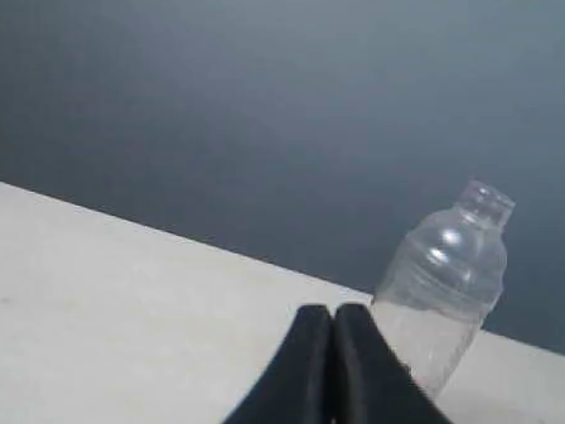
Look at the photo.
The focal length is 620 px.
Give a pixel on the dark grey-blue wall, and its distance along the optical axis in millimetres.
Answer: column 240, row 63, 925 mm
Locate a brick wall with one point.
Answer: no brick wall in view
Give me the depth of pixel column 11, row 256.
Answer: 566 mm
